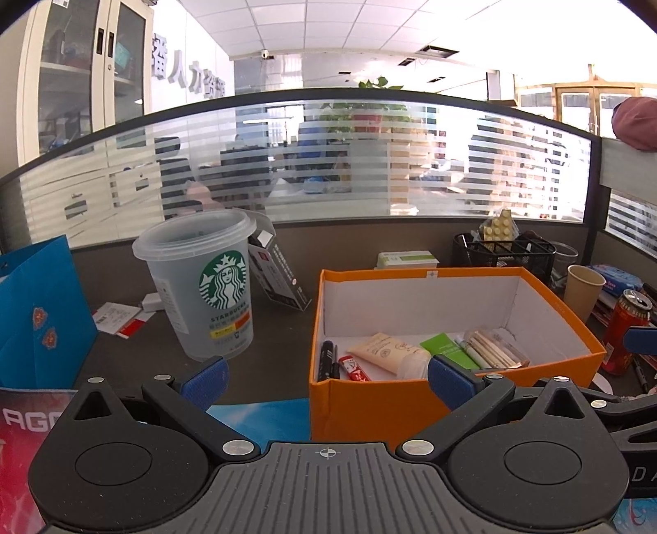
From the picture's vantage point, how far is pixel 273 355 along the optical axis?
0.406 metres

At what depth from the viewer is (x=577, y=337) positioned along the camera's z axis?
251 mm

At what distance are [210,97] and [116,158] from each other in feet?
11.140

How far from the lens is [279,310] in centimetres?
50.8

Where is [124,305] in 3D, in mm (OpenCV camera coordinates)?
(-420, 45, 524)

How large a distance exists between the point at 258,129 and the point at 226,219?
6.59 inches

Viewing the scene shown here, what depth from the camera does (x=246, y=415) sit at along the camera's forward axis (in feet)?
1.011

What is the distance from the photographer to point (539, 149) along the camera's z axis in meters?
0.468

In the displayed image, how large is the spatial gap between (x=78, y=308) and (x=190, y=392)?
0.463 m

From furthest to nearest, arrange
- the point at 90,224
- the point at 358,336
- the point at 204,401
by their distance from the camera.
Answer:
the point at 90,224 → the point at 358,336 → the point at 204,401

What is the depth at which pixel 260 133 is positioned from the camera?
17.31 inches

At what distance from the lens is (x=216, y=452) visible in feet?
0.184

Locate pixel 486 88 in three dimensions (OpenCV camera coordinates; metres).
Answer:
(2.892, -3.594, 4.253)

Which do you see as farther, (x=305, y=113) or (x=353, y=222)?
(x=353, y=222)

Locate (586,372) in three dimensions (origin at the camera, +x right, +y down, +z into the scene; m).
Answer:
(0.246, 0.085, 0.208)

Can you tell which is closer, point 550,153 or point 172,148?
point 172,148

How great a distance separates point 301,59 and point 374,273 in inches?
201.67

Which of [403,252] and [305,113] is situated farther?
[403,252]

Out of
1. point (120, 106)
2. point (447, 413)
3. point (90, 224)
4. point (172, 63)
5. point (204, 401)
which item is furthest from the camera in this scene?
point (172, 63)

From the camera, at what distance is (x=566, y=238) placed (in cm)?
54.7

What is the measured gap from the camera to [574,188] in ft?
1.656

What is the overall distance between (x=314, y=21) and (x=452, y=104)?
369.2cm

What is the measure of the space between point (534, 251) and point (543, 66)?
5199 millimetres
